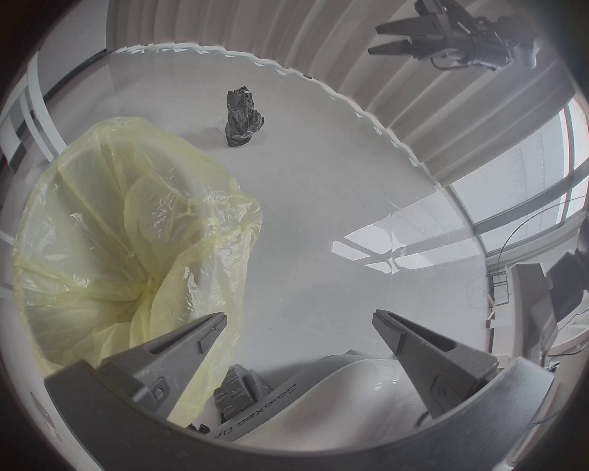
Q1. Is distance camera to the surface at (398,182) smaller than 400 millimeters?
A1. no

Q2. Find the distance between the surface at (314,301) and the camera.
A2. approx. 368 millimeters

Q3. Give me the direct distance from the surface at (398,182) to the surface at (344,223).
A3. approx. 537 millimeters

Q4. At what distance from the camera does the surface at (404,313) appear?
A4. approx. 488 millimeters

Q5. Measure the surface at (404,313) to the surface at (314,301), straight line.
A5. approx. 404 millimeters

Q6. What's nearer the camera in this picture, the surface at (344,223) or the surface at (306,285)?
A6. the surface at (306,285)

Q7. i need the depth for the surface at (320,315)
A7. approx. 364 millimeters

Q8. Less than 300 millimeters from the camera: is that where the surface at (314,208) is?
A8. no

